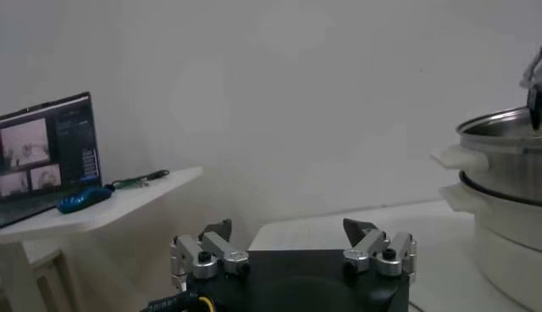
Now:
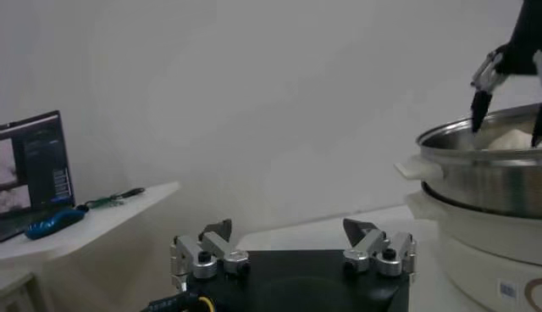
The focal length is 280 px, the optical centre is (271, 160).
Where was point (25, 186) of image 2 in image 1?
[57, 165]
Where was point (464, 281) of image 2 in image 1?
[504, 280]
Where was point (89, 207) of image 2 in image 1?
[115, 187]
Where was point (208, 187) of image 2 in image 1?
[230, 174]
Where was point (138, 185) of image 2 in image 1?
[163, 167]
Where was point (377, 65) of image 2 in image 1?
[411, 53]
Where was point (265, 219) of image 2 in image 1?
[286, 208]
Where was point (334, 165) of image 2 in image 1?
[359, 157]
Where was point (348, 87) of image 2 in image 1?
[379, 76]
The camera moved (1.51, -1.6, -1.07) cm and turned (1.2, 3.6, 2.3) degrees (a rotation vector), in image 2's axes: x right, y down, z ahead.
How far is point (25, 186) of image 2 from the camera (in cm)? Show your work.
Same point in image 1: (57, 165)
Lens distortion: small
With the camera's turn undone = (57, 165) rotated by (-1.2, -3.6, -2.3) degrees = (28, 181)
Disparity in y = 181 - 186 = -5 px, too small to triangulate
Depth ≈ 72.4 cm
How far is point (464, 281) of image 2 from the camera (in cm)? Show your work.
Same point in image 1: (504, 280)
Lens distortion: small
With the camera's turn undone = (504, 280) rotated by (-1.2, -3.6, -2.3) degrees = (482, 272)
Disparity in x = 482 - 464 = 18 px
Pixels from centre = 482 - 271 = 211 px
Depth = (focal length × move right - pixels from centre × move ahead) / disparity = (280 × 1.51 - 211 × (-1.07)) / 18 = (422.8 - (-225.77)) / 18 = 648.57 / 18 = 36.0 cm
